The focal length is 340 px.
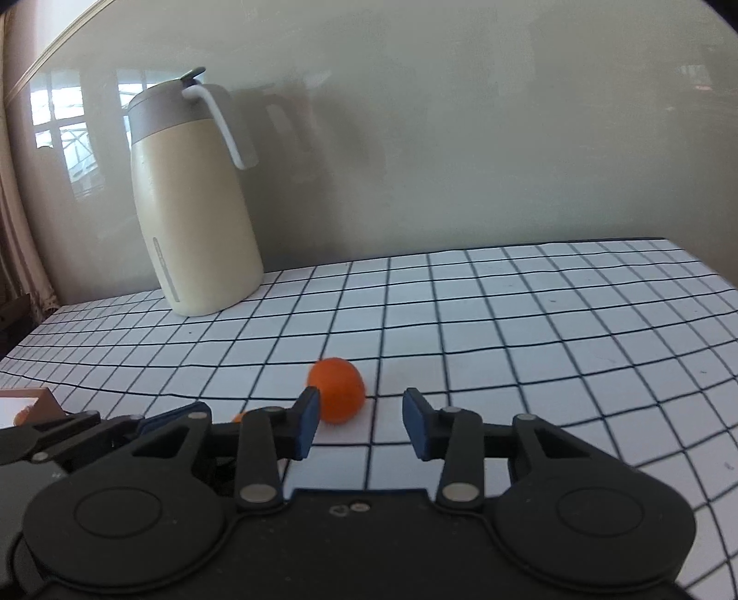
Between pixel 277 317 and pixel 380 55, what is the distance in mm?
335

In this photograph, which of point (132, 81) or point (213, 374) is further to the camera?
point (132, 81)

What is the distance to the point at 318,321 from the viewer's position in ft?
1.05

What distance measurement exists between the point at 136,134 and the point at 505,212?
0.46 meters

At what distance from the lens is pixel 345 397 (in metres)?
0.19

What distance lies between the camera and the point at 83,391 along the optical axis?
0.27 meters

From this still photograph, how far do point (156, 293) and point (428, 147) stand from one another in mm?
448

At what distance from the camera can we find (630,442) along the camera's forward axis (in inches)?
5.55

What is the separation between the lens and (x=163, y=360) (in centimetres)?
30.4

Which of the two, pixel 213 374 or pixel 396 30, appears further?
pixel 396 30

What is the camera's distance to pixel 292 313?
34.4cm

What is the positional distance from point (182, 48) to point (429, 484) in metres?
0.58

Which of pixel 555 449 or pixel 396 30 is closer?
pixel 555 449

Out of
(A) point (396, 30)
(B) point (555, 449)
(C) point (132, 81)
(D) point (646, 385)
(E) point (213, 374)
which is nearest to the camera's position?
(B) point (555, 449)

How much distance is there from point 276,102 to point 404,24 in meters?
0.19

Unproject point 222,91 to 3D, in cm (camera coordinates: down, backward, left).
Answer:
(-22.9, -28.0, 14.3)

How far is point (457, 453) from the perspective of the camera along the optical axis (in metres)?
0.07

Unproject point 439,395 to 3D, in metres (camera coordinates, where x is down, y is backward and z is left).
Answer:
(0.052, -0.212, -0.050)

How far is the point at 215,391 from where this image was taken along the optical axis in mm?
252

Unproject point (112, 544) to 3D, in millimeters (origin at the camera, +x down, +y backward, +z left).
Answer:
(37, -34, 40)

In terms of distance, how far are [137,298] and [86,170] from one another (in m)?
0.27

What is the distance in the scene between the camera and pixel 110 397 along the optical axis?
26.0 cm

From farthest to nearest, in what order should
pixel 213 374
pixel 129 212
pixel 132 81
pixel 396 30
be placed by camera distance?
pixel 129 212
pixel 132 81
pixel 396 30
pixel 213 374
